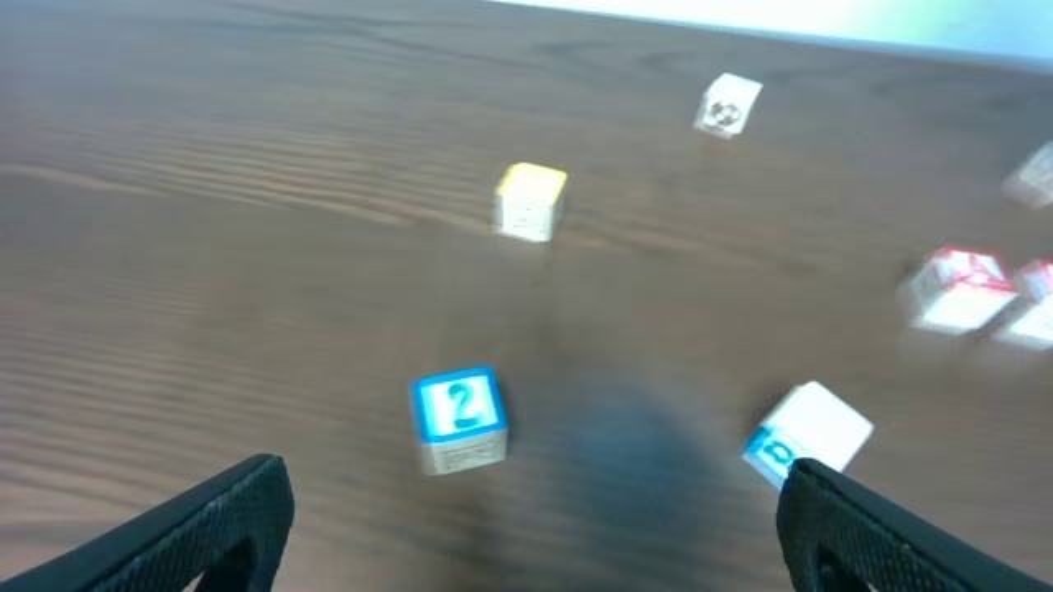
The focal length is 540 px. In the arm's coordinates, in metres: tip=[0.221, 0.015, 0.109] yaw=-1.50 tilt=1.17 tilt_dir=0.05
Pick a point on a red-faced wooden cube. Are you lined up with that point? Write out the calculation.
Red-faced wooden cube: at (960, 290)
Going straight down, the gripper lands: below the image
Error right in the image ≈ 0.229 m
Error up in the image ≈ 0.148 m
Image right, in the arm's axes = (cos(yaw), sin(yaw)) = (cos(-1.50), sin(-1.50)) = (0.071, -0.997)
Image up, in the arm's axes = (-sin(yaw), cos(yaw)) = (0.997, 0.071)
Move = error right * image right + error up * image up = 0.229 * (0.071, -0.997) + 0.148 * (0.997, 0.071) = (0.164, -0.218) m
Goal = tip + move = (0.221, 0.015) + (0.164, -0.218) = (0.385, -0.203) m
Distance to move = sqrt(0.164^2 + (-0.218)^2) = 0.273 m
Lined up (within 0.02 m)? 0.273 >= 0.02, so no
